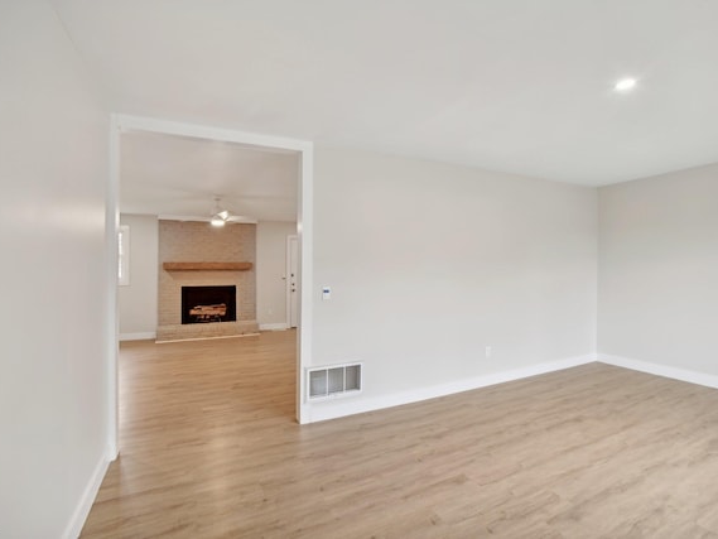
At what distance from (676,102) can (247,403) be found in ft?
14.3

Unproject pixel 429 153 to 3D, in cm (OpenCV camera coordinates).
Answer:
(71, -116, 348)

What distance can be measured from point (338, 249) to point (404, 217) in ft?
2.61

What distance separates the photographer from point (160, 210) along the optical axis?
6585mm

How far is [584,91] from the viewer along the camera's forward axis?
7.26ft

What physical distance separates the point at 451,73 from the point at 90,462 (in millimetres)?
3113

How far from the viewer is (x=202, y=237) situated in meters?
7.50

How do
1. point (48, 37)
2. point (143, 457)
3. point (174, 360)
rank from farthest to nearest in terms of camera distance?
point (174, 360)
point (143, 457)
point (48, 37)

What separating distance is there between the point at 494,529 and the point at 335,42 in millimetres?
2675

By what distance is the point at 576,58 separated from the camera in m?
1.85

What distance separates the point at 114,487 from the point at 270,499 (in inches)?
39.9

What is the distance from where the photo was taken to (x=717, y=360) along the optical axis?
3858mm

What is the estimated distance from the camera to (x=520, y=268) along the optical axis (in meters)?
4.30

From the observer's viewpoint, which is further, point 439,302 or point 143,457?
point 439,302

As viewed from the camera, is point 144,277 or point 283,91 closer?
point 283,91

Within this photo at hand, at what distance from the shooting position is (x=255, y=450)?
8.86 ft

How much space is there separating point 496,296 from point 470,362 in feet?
2.80

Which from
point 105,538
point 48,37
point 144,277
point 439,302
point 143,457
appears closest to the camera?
point 48,37

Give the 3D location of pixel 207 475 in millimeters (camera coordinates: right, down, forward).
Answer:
(-1020, 1389, 2367)

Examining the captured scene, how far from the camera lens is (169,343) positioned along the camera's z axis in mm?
6471

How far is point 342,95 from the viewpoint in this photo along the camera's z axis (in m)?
2.29

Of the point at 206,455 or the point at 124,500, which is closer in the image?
the point at 124,500

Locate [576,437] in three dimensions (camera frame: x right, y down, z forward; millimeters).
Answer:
(1797, 1388, 2846)
